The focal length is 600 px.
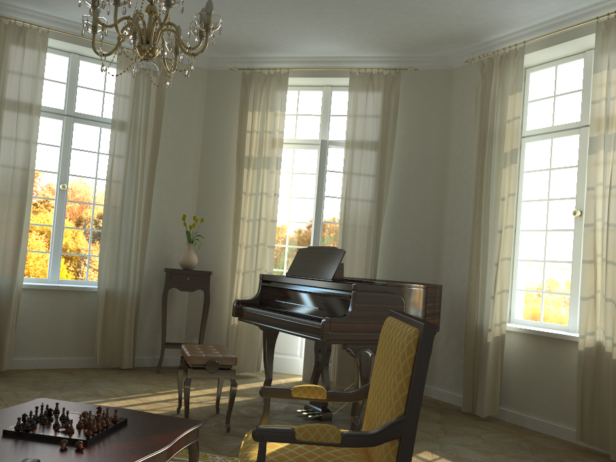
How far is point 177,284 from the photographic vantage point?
651cm

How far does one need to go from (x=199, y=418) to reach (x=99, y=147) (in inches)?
139

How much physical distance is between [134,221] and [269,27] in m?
2.46

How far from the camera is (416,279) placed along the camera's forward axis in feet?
21.2

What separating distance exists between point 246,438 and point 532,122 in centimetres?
469

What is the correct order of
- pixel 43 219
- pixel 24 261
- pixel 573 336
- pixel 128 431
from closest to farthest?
pixel 128 431
pixel 573 336
pixel 24 261
pixel 43 219

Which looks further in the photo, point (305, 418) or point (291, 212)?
point (291, 212)

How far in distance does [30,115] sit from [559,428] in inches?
222

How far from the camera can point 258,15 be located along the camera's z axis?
577 cm

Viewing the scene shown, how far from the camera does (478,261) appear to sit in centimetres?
572

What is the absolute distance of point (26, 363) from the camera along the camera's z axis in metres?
6.07

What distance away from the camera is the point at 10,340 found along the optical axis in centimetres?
584

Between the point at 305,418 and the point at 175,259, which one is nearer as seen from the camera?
the point at 305,418

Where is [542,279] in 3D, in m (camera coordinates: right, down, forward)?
(2.20, 0.45, 5.66)

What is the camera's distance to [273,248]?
665cm

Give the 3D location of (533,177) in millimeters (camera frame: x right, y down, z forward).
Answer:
(2189, -520, 5869)

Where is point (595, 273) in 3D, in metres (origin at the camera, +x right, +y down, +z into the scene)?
(2.25, 0.34, 4.73)

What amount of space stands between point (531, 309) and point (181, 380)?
3302 millimetres

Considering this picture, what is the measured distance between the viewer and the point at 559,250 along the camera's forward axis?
18.2 ft

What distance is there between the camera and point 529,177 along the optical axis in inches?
233

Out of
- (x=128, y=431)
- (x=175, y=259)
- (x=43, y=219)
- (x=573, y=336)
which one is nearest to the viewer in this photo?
(x=128, y=431)

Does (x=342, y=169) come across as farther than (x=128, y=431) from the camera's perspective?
Yes

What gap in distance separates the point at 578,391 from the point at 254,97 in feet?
14.4
